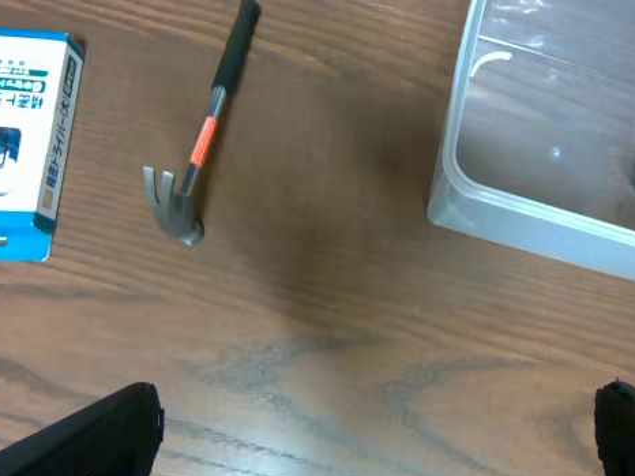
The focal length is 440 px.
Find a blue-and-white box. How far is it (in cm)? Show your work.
Pixel: (11, 68)
Endpoints: (13, 30), (13, 259)
Apparent size = 259 − 30 = 229 px
True size ≈ 14.9 cm
Depth = focal length × true size / apparent size = 440 × 14.9 / 229 = 28.6 cm
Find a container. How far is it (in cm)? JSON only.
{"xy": [594, 79], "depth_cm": 35.3}
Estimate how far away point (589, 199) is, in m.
0.328
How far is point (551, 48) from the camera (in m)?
0.355
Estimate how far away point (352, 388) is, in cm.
28.0
